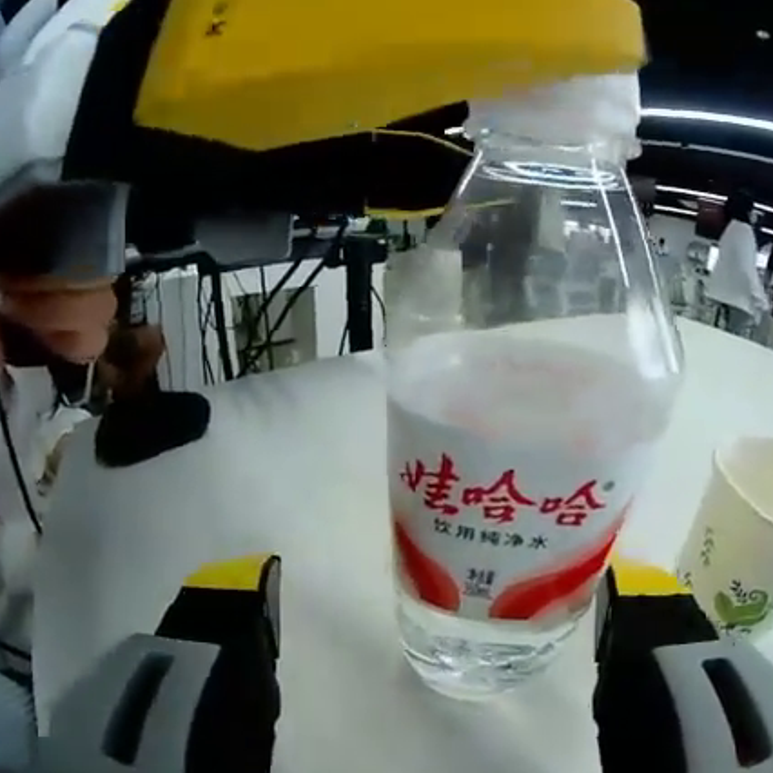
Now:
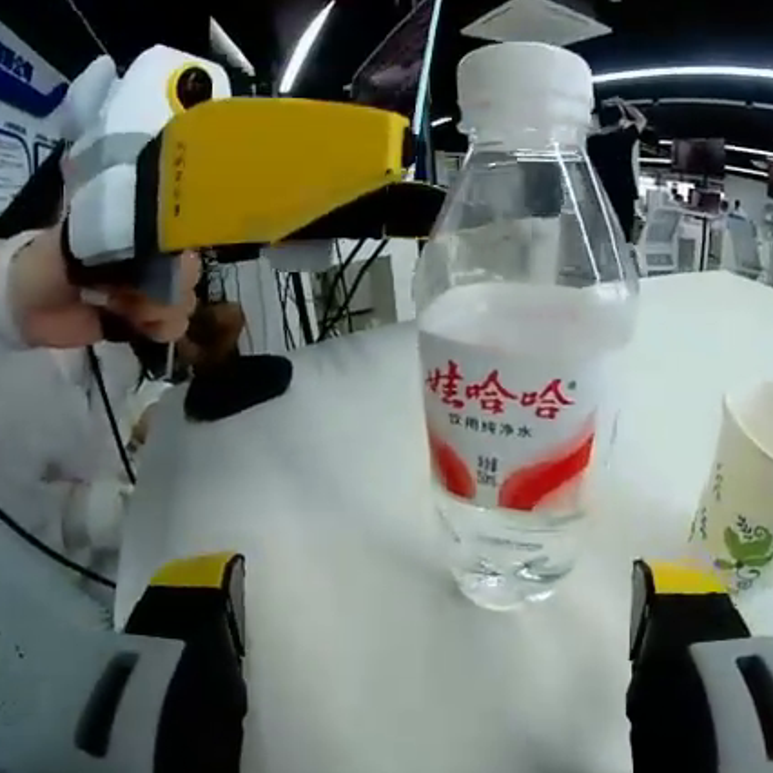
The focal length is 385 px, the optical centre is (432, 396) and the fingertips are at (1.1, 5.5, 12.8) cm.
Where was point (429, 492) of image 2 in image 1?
[388, 585]
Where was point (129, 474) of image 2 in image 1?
[35, 522]
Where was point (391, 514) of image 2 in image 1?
[335, 590]
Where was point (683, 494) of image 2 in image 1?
[658, 554]
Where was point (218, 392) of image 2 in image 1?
[132, 432]
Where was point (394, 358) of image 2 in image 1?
[322, 404]
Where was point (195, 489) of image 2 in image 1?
[111, 548]
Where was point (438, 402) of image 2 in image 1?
[419, 504]
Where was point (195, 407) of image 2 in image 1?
[105, 448]
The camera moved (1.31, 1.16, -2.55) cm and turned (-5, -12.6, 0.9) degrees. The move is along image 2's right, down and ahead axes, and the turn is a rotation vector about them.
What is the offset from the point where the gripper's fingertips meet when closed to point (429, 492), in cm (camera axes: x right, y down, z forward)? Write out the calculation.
In image 1: (388, 585)
Lens distortion: too large to triangulate
Depth by eye ≈ 19.5 cm
Right of the camera = (x − centre x) × depth / focal length = (429 − 432) × 19.5 / 385 = -0.2 cm
Down from the camera = (y − centre y) × depth / focal length = (492 − 396) × 19.5 / 385 = 4.9 cm
From the fingertips = (right, down, depth) − fingertips = (-0.2, 4.9, 19.5) − (1.1, 5.5, 12.8) = (-1.3, -0.6, 6.7) cm
Would closing now pinch that exact spot? no
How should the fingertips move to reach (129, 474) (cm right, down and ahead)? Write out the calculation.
In image 1: (35, 522)
Lens distortion: too large to triangulate
Depth by eye ≈ 21.1 cm
Right of the camera ≈ -22.0 cm
Down from the camera ≈ 5.7 cm
From the fingertips = (right, down, depth) − fingertips = (-22.0, 5.7, 21.1) − (1.1, 5.5, 12.8) = (-23.1, 0.2, 8.3) cm
Would closing now pinch that exact spot? no
